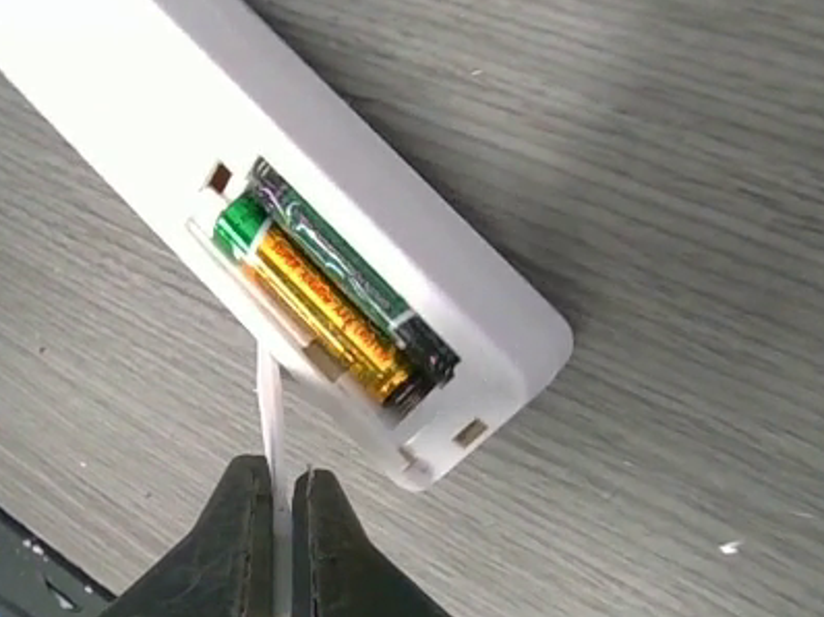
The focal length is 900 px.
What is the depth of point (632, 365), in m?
0.139
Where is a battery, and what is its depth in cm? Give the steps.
Pixel: (253, 241)
Endpoints: (224, 210), (414, 400)
Size in the image = √((414 − 224)² + (400 − 210)²) = 269 px
Real size ≈ 4.4 cm
Depth = focal length × real size / size in the image = 900 × 4.4 / 269 = 14.7 cm
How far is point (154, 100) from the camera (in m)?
0.144
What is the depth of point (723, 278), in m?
0.125
